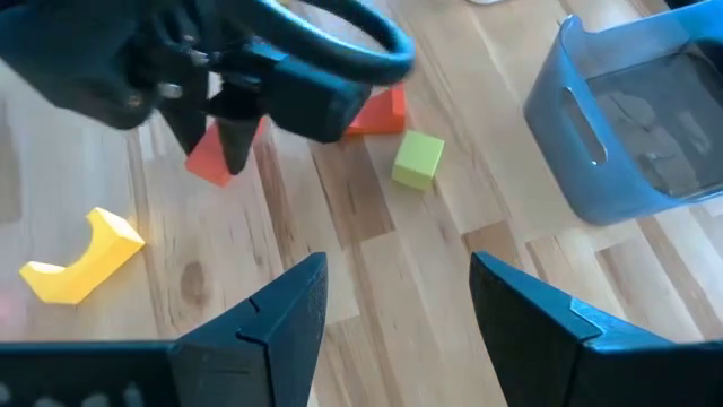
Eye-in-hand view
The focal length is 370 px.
Operator: Measure the width of the green block at (420, 148) from the image.
Robot: 2.9cm.
Operator: What's the distance to the green block at (420, 148) from the camera position?
Robot: 26.9cm.
Operator: how far is the red block at (380, 119) from the green block at (420, 148) in real life
Robot: 4.5cm.
